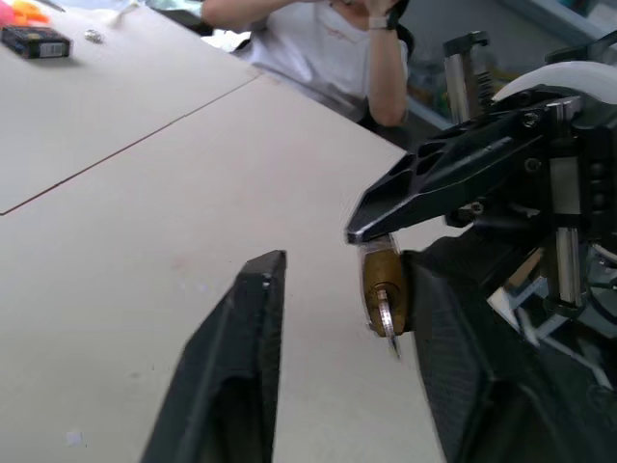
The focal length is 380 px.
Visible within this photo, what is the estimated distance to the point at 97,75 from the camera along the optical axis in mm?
365

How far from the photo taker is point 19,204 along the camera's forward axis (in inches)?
8.40

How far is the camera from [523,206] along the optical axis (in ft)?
0.437

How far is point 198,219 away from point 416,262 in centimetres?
20.8

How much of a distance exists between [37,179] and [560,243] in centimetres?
27.5

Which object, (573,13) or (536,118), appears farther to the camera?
(573,13)

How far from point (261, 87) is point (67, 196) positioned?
0.384m

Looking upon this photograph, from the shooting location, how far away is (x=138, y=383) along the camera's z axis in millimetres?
169

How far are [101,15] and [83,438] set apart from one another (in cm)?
51.9

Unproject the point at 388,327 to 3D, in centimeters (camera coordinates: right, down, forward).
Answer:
(1.8, 2.2, 8.7)

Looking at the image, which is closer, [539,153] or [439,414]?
[439,414]

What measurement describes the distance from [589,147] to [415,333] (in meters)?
0.077

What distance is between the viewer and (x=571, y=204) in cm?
12.0

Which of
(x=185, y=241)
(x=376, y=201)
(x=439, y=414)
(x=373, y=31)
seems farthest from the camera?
(x=373, y=31)

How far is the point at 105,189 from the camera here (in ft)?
0.829

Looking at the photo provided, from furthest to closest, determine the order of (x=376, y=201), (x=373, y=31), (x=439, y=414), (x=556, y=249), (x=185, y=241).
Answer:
(x=373, y=31)
(x=185, y=241)
(x=556, y=249)
(x=376, y=201)
(x=439, y=414)

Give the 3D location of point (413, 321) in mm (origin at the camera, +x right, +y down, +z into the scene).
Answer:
(25, 22, 92)

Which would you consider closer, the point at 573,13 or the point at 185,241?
the point at 185,241

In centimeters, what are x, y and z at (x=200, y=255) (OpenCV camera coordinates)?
(-7.0, 1.4, 24.6)

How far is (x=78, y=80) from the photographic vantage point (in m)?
0.344

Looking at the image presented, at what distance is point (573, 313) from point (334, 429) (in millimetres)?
120

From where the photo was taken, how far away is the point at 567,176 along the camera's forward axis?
117mm

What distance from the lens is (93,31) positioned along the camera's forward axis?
0.434 metres
